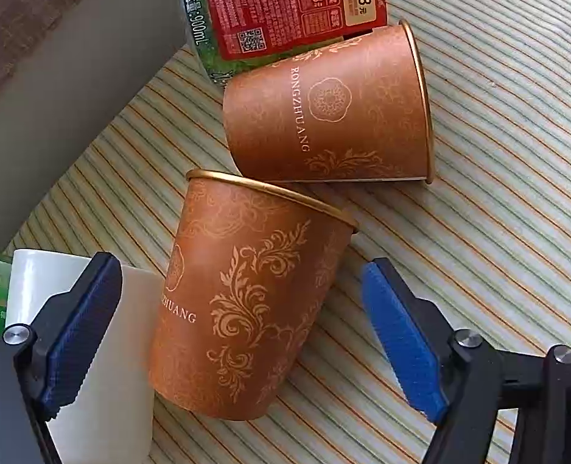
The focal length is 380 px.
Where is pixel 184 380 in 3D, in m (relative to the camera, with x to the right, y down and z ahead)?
(-0.033, 0.053, 0.122)

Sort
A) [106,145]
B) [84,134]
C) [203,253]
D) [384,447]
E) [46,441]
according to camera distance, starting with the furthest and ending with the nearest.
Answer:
[84,134] > [106,145] > [384,447] > [203,253] > [46,441]

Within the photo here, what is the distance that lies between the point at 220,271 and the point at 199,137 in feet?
0.389

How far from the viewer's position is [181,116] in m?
0.221

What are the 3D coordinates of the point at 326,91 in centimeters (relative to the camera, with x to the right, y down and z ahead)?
(1.6, -5.2, 13.4)

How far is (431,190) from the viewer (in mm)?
177

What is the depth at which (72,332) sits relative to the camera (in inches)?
2.91

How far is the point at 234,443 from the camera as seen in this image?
0.161 m

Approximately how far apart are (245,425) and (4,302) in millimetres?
133

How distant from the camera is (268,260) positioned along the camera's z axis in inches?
4.75

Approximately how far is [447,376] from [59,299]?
0.303ft

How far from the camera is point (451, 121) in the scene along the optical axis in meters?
0.185

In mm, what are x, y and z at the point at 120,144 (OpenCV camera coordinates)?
(-107, -56, 224)

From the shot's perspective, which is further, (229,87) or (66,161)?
(66,161)

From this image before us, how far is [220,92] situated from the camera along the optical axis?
21.9 cm

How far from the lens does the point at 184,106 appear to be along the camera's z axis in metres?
0.223

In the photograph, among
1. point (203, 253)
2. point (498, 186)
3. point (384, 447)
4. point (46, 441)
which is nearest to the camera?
point (46, 441)

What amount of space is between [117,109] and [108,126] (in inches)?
2.15

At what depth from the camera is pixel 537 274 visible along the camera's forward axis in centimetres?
15.5

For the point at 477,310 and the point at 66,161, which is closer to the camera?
the point at 477,310

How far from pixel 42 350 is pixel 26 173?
0.240 metres

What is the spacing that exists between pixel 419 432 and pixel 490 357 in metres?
0.097
